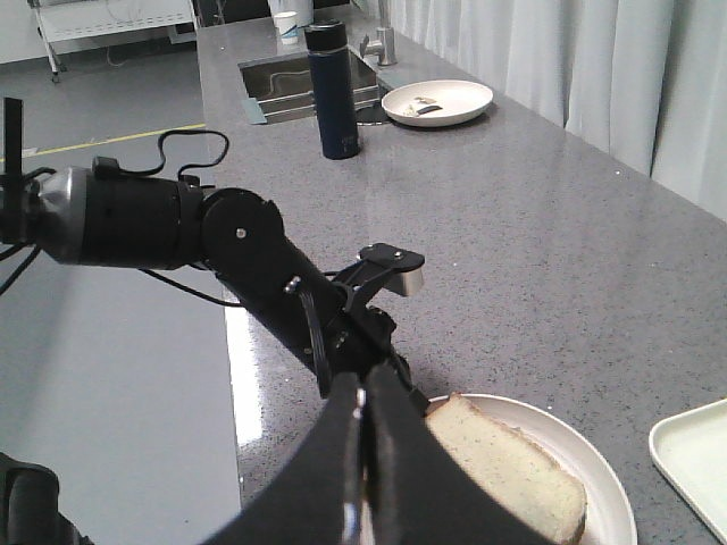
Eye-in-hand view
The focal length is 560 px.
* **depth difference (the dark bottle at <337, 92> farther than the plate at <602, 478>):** 0.523 meters
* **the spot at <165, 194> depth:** 0.328 meters
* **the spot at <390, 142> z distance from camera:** 1.041 meters
